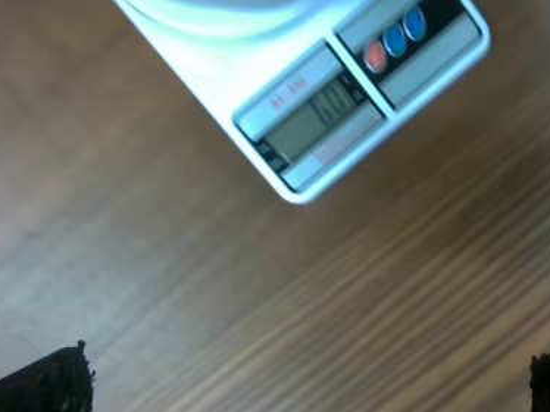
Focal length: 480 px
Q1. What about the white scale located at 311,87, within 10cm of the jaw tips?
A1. No.

